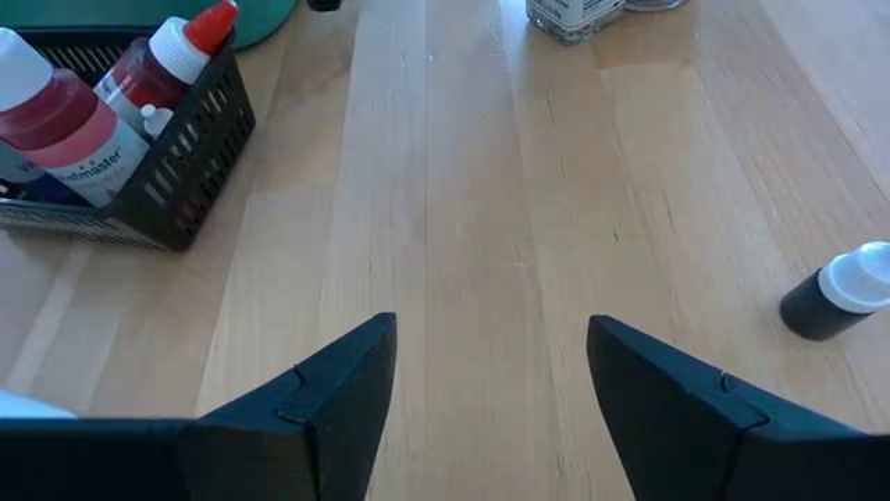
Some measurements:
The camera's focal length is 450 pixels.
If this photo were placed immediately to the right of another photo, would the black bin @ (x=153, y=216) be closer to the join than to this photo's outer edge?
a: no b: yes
b
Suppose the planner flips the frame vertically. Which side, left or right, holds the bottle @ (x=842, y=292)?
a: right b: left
a
